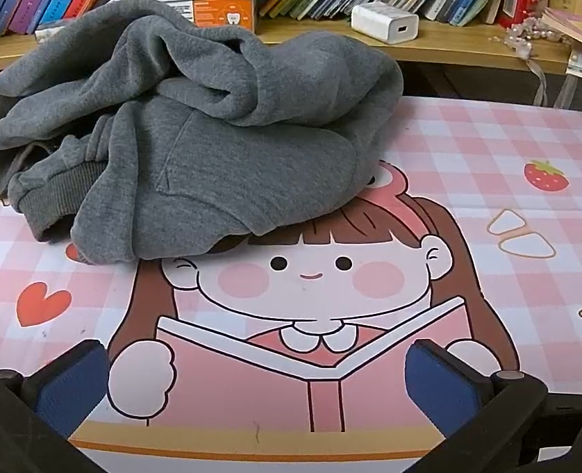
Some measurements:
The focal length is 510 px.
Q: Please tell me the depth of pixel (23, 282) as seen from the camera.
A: Roughly 274 millimetres.
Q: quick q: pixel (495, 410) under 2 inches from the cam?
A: no
